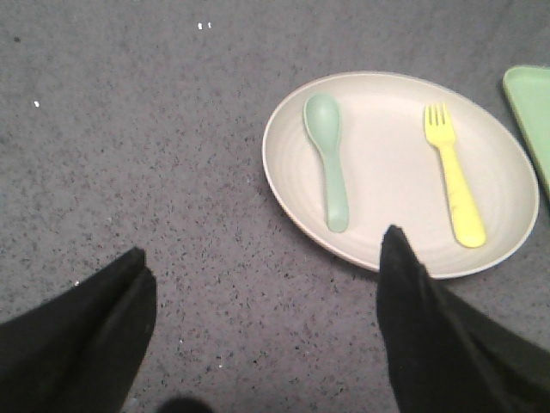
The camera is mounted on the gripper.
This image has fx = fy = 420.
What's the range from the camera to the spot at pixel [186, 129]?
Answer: approx. 0.394 metres
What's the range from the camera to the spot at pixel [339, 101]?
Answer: approx. 0.417 metres
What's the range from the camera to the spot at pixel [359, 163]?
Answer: approx. 0.381 metres
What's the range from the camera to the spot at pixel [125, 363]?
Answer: approx. 0.090 metres
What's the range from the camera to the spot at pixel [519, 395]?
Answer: approx. 0.064 metres
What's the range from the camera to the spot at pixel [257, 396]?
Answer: approx. 0.255 metres
